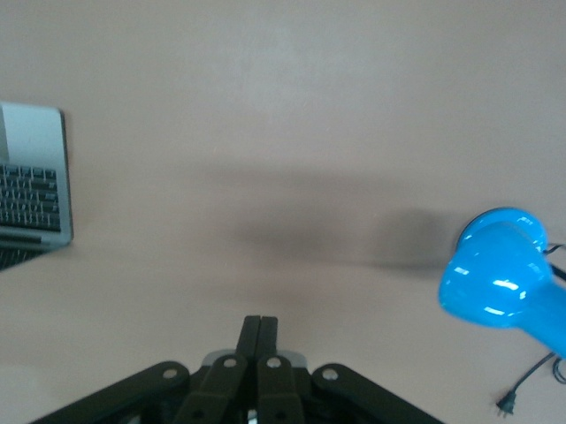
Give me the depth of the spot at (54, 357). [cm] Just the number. 62.6
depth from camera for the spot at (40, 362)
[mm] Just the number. 629
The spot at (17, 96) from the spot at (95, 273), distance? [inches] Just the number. 11.5
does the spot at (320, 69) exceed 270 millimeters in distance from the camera Yes
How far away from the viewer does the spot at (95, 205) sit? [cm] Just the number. 54.1
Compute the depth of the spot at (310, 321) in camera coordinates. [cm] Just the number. 59.8
